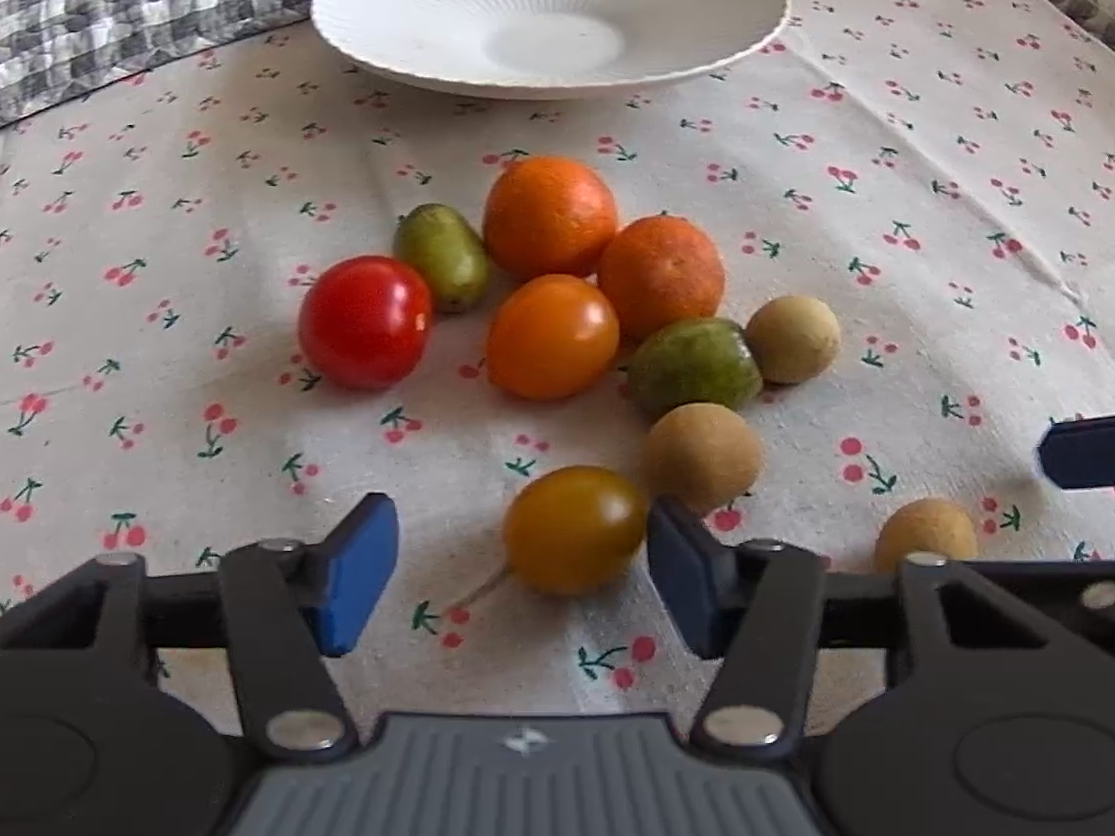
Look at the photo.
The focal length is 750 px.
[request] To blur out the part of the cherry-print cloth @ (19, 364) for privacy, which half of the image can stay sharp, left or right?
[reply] Right
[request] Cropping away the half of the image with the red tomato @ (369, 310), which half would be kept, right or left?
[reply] Right
